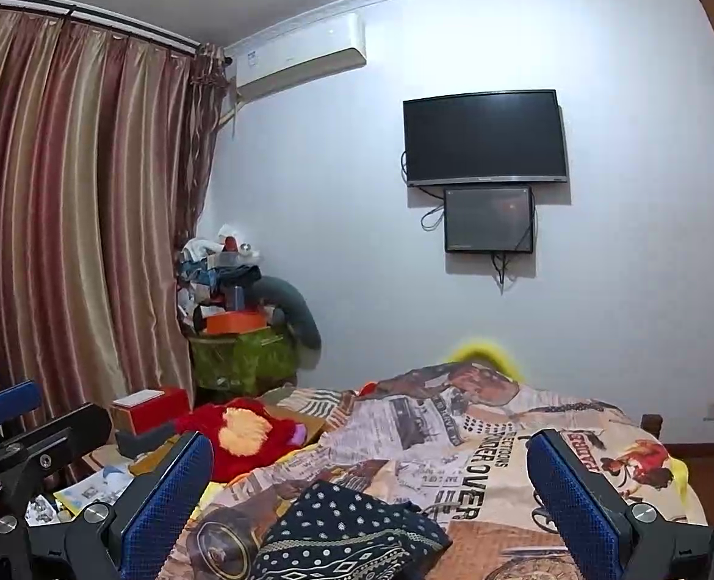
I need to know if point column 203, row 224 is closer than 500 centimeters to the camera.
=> Yes.
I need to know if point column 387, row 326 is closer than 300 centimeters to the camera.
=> Yes.
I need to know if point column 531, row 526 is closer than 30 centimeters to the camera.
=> No.
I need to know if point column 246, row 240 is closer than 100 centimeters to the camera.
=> No.
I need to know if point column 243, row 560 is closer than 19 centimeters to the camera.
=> No.
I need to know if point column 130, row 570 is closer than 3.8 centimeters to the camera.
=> No.
